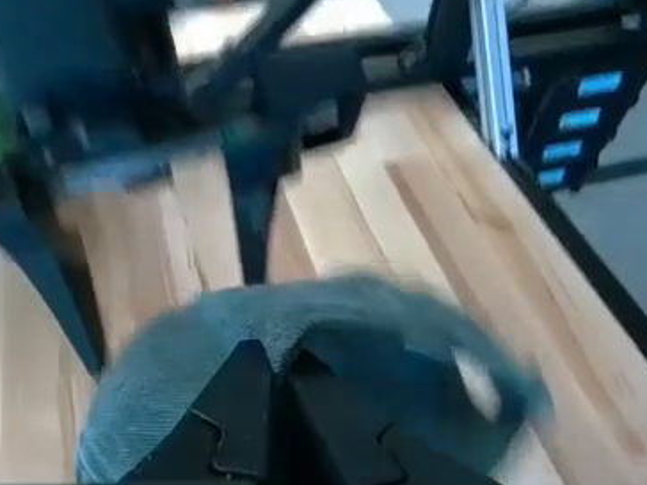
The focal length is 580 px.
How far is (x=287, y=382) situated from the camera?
0.089 metres

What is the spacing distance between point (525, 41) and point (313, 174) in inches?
11.35

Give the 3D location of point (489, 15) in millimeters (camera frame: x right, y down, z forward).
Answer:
(136, -190, 520)

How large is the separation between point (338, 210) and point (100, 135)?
0.275 m

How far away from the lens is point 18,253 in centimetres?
21.1

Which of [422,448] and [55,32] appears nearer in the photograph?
[422,448]

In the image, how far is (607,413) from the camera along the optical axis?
378 mm

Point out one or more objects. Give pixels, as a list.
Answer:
- grey knitted fabric hat (374,368)

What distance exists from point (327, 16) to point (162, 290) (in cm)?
39.0

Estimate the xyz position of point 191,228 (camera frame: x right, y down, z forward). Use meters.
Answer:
(-0.105, -0.011, 0.444)

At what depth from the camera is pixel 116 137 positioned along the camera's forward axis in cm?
21.6

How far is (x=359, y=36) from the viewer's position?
2.000 ft

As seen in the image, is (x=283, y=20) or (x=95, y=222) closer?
(x=283, y=20)

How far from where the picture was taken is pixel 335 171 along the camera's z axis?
50.1 cm

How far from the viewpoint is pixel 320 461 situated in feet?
0.237

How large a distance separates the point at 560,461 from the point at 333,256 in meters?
0.196

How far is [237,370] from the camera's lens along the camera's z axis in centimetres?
8.9

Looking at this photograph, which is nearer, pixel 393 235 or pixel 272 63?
pixel 272 63
